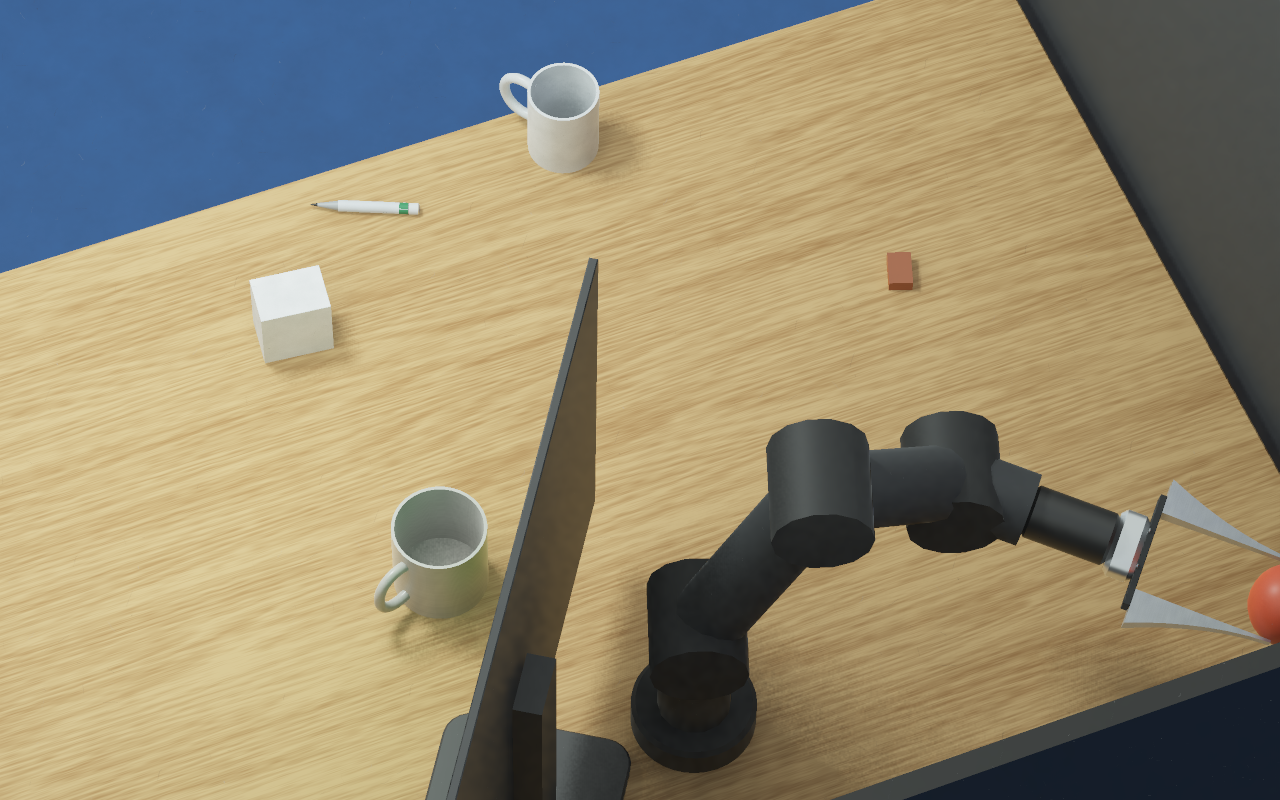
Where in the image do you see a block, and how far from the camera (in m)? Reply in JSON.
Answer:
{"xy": [291, 314], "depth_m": 4.403}

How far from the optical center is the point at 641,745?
13.886 feet

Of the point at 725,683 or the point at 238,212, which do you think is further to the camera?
the point at 238,212

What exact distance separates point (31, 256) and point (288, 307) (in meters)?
1.217

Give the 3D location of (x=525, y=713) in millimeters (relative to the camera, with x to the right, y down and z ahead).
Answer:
(-94, 258, 3942)

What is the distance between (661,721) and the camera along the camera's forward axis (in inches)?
166.01

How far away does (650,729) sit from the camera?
4.212 metres

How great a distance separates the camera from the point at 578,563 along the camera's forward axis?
425.1 centimetres

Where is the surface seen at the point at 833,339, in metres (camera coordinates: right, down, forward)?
(0.181, -0.057, 4.482)

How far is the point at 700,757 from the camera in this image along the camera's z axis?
420.2 cm

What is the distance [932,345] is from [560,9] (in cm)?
140.4

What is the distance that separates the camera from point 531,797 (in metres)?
4.062

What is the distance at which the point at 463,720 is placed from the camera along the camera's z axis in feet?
13.919

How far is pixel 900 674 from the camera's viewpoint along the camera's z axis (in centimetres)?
428.6

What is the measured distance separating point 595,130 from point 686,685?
2.216 feet

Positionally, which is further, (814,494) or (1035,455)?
(1035,455)

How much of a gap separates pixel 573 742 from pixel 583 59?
5.431 feet

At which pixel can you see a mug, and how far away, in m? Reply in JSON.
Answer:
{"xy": [437, 554], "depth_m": 4.343}
